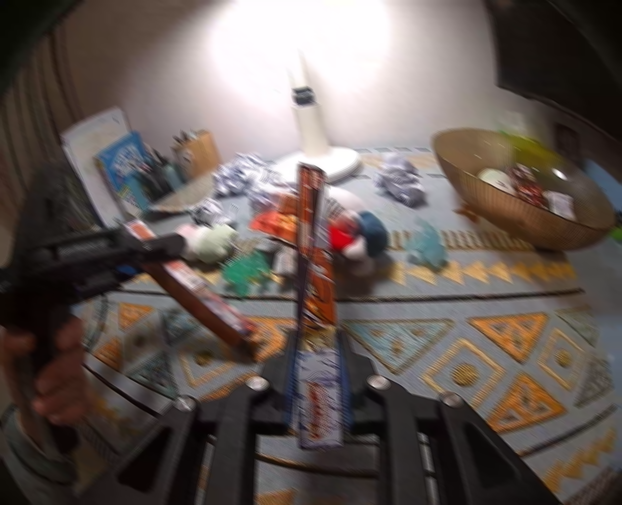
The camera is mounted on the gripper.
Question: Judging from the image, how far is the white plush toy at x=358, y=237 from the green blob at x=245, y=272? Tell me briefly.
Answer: Roughly 10.9 centimetres in a straight line.

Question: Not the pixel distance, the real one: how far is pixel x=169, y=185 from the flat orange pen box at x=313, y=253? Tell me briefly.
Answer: Roughly 57.8 centimetres.

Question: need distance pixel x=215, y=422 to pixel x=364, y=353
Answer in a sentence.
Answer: That's roughly 11.9 centimetres.

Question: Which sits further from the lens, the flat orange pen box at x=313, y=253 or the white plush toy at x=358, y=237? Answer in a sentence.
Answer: It would be the white plush toy.

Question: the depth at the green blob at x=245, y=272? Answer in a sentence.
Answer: The camera is 22.2 centimetres from the green blob at x=245, y=272.

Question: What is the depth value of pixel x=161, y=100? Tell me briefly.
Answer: Close to 37.4 centimetres.

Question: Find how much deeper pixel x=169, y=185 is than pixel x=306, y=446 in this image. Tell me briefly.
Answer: Estimated 43.1 centimetres.

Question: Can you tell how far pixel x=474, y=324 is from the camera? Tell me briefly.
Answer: Depth: 15.1 centimetres.

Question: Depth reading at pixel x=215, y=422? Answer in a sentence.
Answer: Its depth is about 6.1 centimetres.

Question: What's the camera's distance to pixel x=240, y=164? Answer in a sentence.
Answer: It's about 35.9 centimetres away.

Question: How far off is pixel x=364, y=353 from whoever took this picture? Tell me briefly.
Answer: 15.9 centimetres.

